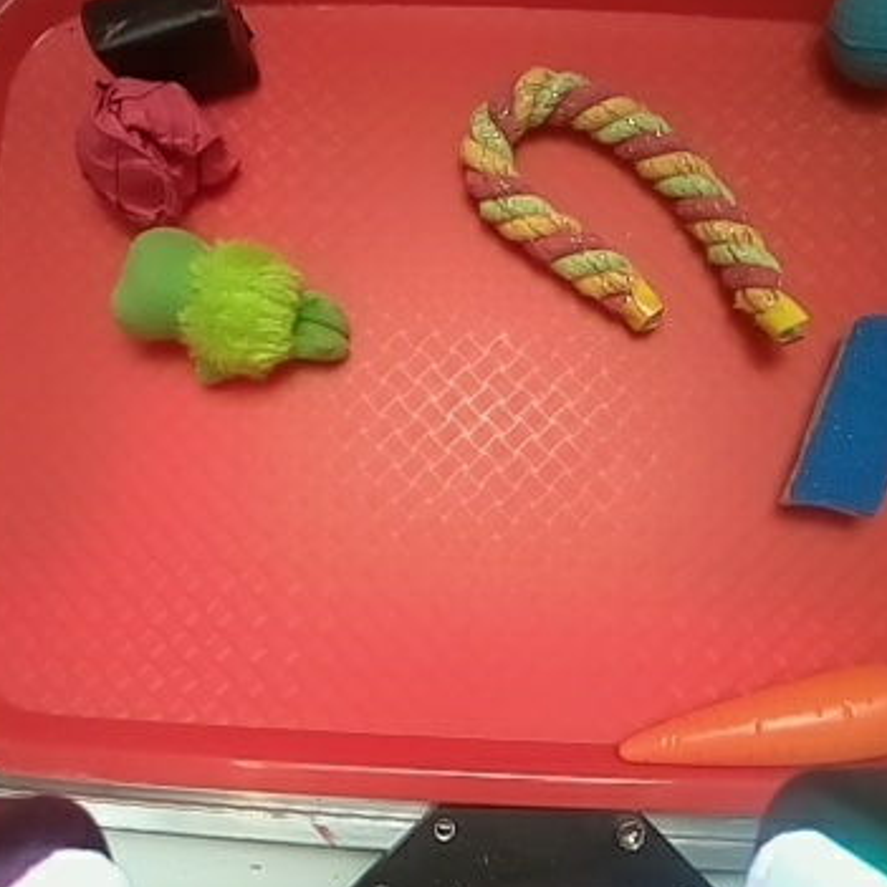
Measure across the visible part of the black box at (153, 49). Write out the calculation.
True size: about 4.9 cm
Endpoints: (105, 64), (243, 22)
Size in pixels = sqrt((243 - 105)^2 + (64 - 22)^2) = 144 px
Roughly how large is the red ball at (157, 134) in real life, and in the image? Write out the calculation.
True size: about 4.6 cm
Endpoints: (91, 187), (196, 104)
Size in pixels = sqrt((196 - 91)^2 + (187 - 104)^2) = 134 px
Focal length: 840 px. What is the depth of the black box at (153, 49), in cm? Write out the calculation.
Distance from the camera = focal length * true size / size in pixels = 840 * 4.9 / 144 = 28.6 cm
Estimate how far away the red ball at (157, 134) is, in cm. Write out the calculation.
Distance from the camera = focal length * true size / size in pixels = 840 * 4.6 / 134 = 28.8 cm
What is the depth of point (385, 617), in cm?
28.5
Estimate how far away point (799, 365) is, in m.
0.286
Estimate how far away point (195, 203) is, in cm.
30.1
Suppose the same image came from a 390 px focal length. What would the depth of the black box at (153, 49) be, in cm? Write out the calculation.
Distance from the camera = focal length * true size / size in pixels = 390 * 4.9 / 144 = 13.3 cm
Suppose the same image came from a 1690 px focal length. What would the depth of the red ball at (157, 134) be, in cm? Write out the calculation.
Distance from the camera = focal length * true size / size in pixels = 1690 * 4.6 / 134 = 58.0 cm
